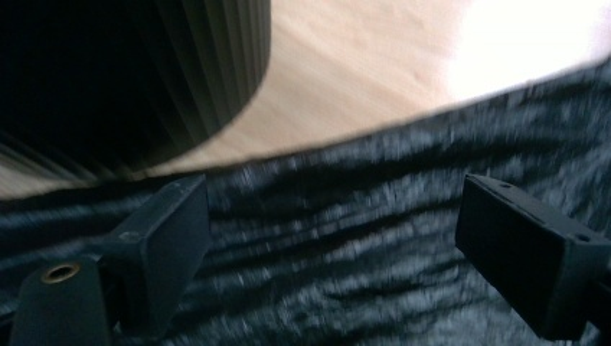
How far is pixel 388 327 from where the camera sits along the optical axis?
0.146m

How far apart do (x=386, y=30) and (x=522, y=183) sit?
0.137 metres

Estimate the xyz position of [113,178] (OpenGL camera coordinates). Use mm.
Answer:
(-99, -3, -161)

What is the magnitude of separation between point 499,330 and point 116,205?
19.5 centimetres

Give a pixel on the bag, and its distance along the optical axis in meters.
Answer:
(360, 238), 0.155 meters

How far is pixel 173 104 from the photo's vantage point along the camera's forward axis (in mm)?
141

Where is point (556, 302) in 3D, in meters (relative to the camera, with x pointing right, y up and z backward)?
(0.052, -0.027, -0.064)

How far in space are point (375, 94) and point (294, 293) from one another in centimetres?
12.8

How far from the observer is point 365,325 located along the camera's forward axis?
0.146m

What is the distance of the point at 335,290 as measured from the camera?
14.9 centimetres

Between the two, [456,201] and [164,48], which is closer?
[164,48]

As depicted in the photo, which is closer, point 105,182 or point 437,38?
point 105,182

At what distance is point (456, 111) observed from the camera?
180 mm

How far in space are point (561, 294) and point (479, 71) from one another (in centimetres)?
18.4

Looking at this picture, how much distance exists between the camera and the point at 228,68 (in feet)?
0.507

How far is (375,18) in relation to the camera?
23.4 centimetres

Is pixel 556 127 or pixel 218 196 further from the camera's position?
pixel 556 127

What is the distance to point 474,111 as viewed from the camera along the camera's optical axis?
18.1 cm
